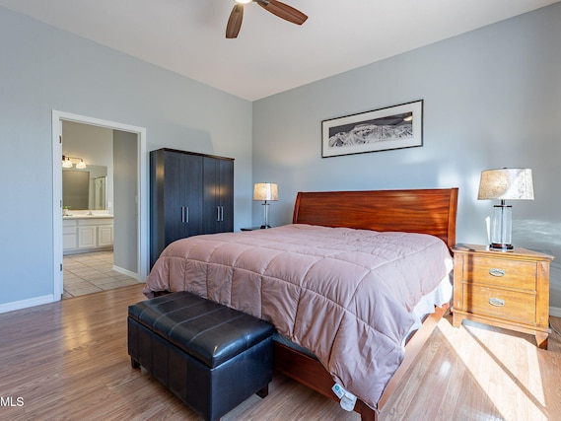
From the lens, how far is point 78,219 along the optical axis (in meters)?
5.75

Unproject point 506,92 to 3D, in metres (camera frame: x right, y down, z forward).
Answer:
(2.26, -1.19, 2.95)

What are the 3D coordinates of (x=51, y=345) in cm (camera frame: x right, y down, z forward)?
(-175, 103, 207)

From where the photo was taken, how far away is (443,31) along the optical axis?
3.12 m

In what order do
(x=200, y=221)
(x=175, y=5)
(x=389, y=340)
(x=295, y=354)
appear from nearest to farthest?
(x=389, y=340) < (x=295, y=354) < (x=175, y=5) < (x=200, y=221)

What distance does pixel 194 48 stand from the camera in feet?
11.2

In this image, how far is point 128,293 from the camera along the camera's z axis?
3325mm

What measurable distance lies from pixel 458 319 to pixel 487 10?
2932 millimetres

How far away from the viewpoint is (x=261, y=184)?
417cm

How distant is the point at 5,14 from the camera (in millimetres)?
2618

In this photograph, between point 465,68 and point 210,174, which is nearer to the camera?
point 465,68

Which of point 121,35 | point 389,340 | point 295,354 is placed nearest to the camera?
point 389,340

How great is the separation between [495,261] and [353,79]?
2.82 metres

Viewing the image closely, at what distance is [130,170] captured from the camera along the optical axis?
4037mm

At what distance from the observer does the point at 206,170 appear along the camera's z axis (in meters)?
4.04

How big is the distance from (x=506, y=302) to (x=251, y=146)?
4217 millimetres

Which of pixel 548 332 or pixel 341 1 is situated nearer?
pixel 548 332

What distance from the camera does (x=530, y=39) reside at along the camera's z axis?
2835mm

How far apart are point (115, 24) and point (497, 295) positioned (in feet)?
14.6

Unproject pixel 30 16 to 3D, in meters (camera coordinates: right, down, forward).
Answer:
(-2.56, -1.98, 2.75)

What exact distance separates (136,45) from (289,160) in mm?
2601

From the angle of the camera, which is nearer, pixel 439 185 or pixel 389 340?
pixel 389 340

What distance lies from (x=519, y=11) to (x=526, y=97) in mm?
828
